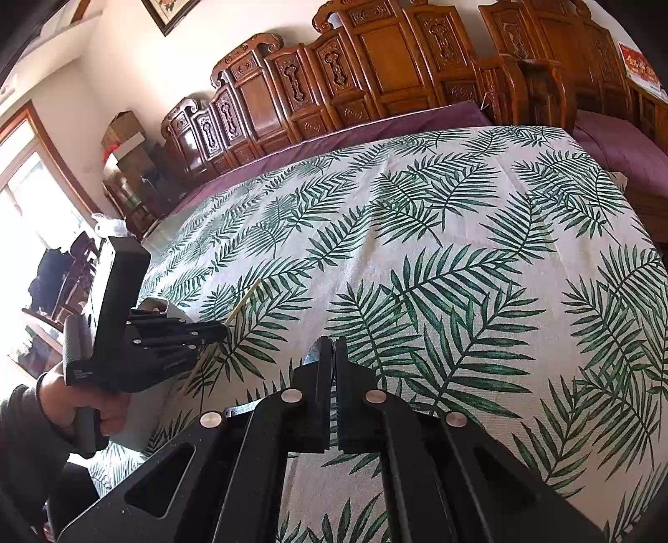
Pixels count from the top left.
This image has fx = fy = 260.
Estimate depth: the surface at [220, 384]. (Unit: metres)
=> 0.227 m.
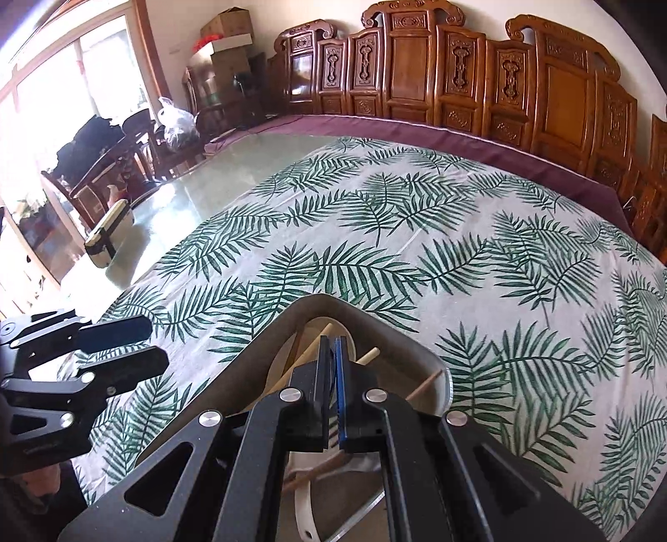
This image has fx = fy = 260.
Estimate depth: the surface at [458, 378]. (Unit: metres)
=> 0.171 m.
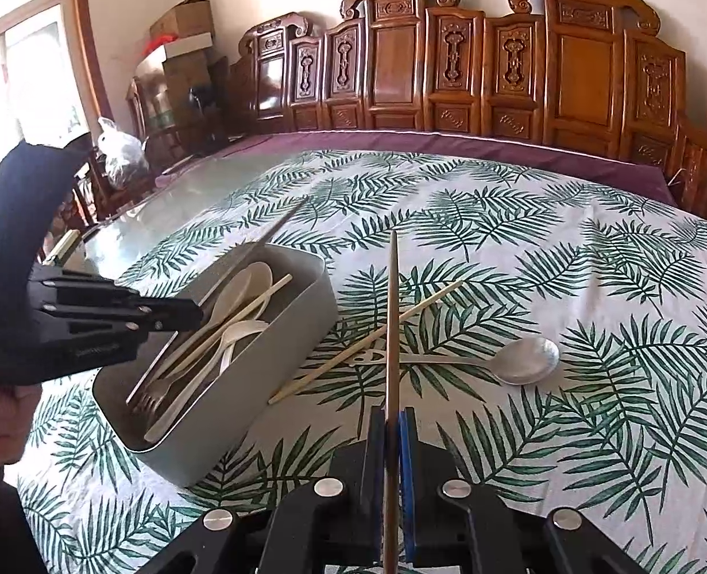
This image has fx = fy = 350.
Estimate depth: the surface at [324, 34]. (Unit: metres)
=> 1.294 m.
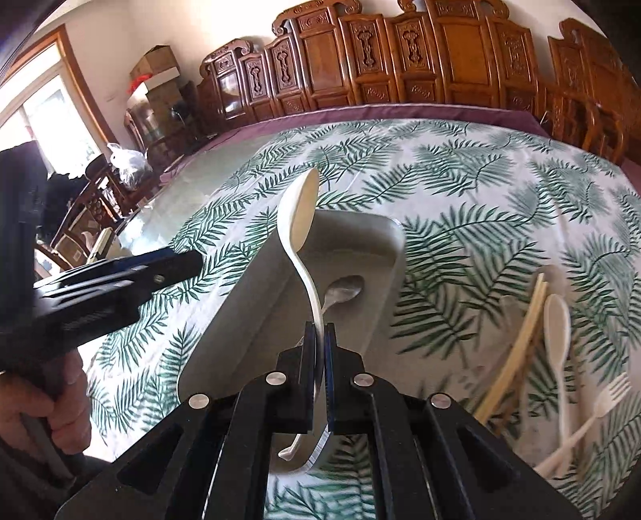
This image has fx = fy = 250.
Estimate depth: the surface at [163, 117]. (Unit: metres)
=> 1.299 m.
